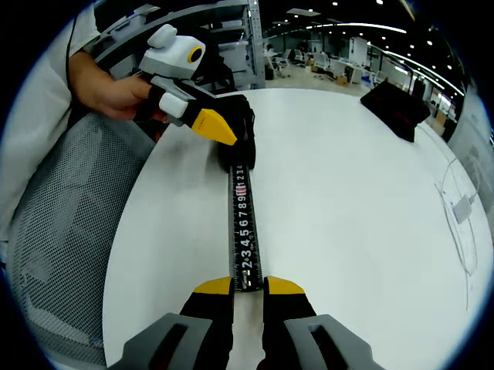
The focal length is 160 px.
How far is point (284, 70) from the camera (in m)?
3.400
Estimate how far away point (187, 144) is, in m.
0.272
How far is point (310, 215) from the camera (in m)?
0.165
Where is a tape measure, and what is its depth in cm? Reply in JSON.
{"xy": [245, 258], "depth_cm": 12.4}
